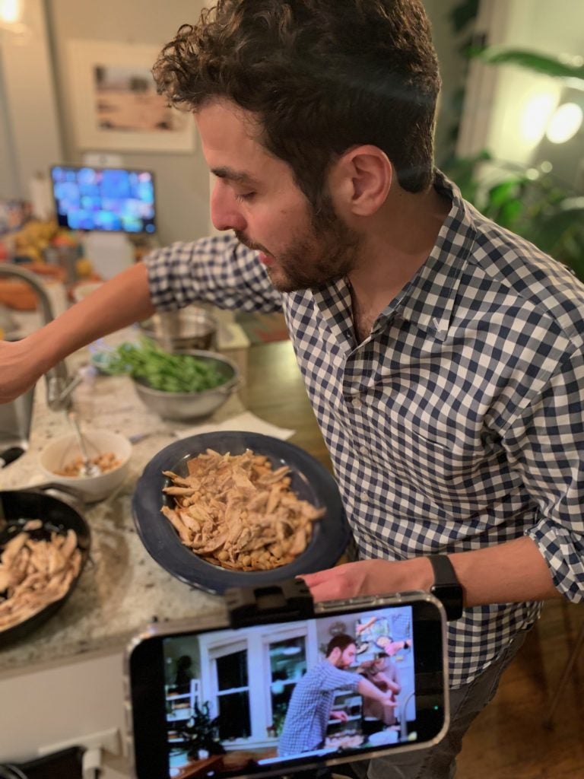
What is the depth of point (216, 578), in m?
0.54
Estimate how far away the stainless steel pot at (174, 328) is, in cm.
145.6
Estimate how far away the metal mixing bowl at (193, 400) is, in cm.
103.2
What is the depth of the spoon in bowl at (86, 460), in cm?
111.0
